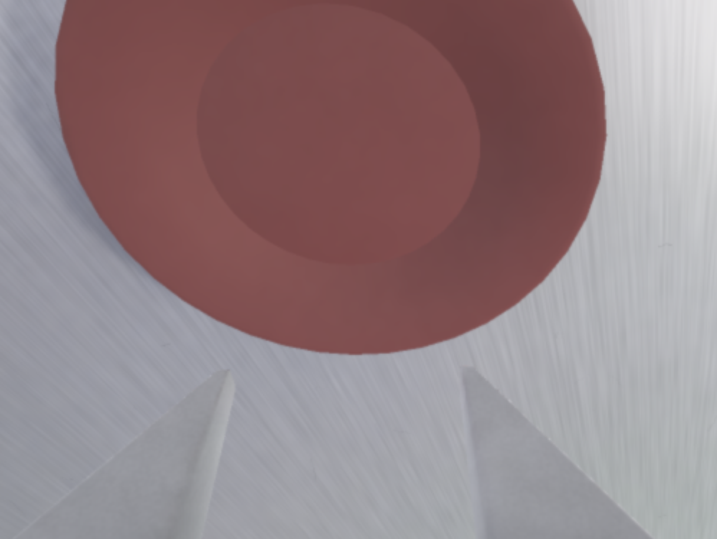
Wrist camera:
In camera coordinates, the spot at pixel <117, 22> has a depth of 18 centimetres.
Measured point to point, the plate at <334, 130> and the spot at pixel <117, 22> are 7 centimetres apart.
From where the picture was taken, the plate at <334, 130> is about 21 centimetres away.
The camera sees the spot at pixel <710, 16> at a depth of 17 centimetres.
Of the spot at pixel <408, 492> and the spot at pixel <355, 209>, the one nearer the lens is the spot at pixel <355, 209>.
Straight-line distance, the spot at pixel <495, 38> to the spot at pixel <611, 33>: 4 centimetres.
